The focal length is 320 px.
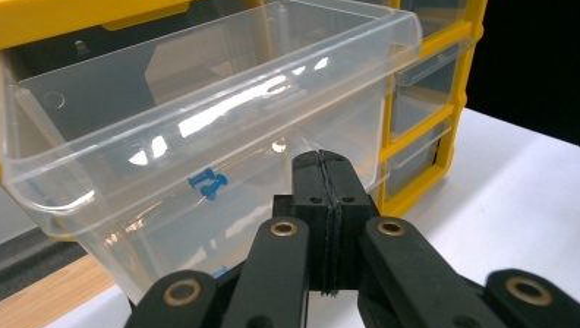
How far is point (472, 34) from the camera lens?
32.4 cm

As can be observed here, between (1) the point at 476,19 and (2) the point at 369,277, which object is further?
(1) the point at 476,19

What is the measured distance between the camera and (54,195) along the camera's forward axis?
58 mm

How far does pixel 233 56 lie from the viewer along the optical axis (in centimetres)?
14.7

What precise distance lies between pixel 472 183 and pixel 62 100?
0.461 metres

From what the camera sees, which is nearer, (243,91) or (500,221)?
(243,91)

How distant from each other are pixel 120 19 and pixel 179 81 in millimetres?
33

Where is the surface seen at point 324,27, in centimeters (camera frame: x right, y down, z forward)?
(1.5, -5.9, 13.6)

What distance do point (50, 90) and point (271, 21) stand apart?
9.7 cm

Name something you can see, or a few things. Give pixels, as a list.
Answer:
- clear drawer [216,122]

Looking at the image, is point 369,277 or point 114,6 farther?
point 114,6

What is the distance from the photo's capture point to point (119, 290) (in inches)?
14.58

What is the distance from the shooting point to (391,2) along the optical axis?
9.20 inches

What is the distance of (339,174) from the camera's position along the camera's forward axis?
0.335 feet

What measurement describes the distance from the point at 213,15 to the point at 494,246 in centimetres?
37.2

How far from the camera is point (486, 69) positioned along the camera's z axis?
3.265ft

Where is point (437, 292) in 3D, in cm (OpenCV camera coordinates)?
(2.6, 2.2, 5.6)

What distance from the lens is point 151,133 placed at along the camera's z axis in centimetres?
6.5
